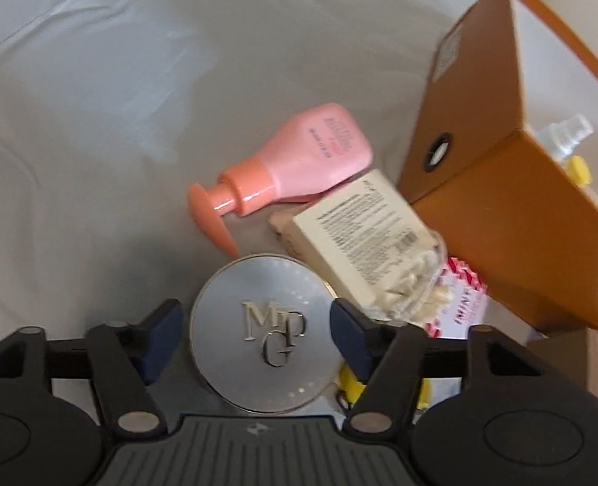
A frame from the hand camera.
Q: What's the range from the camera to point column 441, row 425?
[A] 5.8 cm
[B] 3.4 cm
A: [A]
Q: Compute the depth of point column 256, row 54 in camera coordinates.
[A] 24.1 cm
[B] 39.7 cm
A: [A]
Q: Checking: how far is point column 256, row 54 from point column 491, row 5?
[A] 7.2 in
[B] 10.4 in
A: [A]
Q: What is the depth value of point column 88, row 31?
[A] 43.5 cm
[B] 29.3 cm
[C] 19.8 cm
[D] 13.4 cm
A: [C]
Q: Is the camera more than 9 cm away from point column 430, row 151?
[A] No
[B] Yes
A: [B]
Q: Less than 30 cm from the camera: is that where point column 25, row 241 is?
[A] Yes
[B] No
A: [A]
